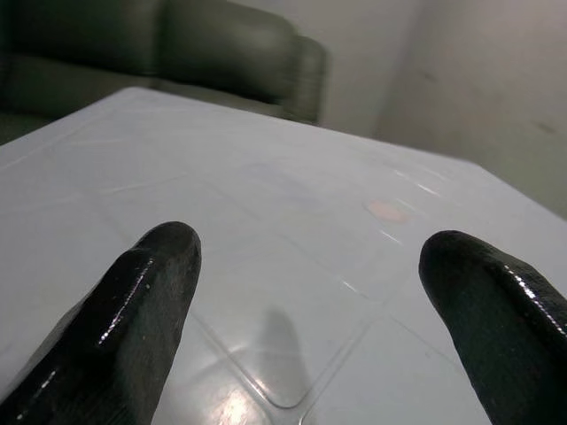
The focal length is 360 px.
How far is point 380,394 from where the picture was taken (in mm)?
187

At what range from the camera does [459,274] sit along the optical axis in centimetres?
8.5

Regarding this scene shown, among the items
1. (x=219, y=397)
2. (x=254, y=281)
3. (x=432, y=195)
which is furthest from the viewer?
(x=432, y=195)

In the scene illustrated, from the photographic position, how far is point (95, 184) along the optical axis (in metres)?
0.31

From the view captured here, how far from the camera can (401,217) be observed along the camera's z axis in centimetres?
42.5

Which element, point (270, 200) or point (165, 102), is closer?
point (270, 200)

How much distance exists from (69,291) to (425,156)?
722 mm

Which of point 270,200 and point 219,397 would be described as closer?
point 219,397

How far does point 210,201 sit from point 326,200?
0.456ft

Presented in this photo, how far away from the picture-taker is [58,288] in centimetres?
19.7

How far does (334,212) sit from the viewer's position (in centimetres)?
38.7

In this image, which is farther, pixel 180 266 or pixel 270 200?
pixel 270 200

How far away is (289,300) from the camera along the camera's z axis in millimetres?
237

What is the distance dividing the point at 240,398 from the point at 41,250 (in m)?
0.16

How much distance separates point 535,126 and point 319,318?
97.6cm

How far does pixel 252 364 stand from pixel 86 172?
0.25m

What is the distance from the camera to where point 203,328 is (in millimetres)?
198

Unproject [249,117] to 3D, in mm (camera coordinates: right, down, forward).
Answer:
(-80, -185, 712)

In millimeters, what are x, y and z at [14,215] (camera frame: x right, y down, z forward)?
(-189, 3, 245)

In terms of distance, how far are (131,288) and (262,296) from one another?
0.571 feet

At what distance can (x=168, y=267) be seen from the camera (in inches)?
3.00

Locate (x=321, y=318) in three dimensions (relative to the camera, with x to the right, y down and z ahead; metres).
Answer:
(0.020, 0.068, 0.229)

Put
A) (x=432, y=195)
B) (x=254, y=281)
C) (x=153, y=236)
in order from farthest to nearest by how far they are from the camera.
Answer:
(x=432, y=195) > (x=254, y=281) > (x=153, y=236)
